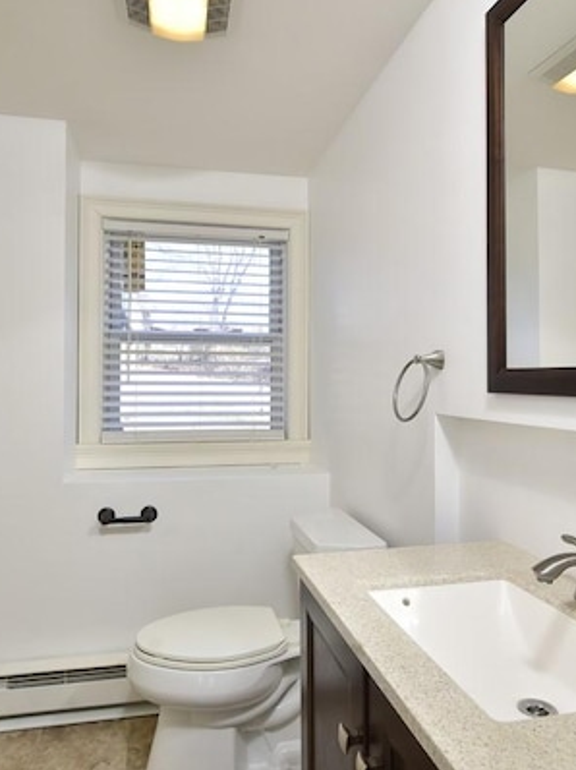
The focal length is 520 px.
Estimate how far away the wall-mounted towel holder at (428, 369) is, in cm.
139.4
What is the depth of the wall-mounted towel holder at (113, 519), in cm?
206.6
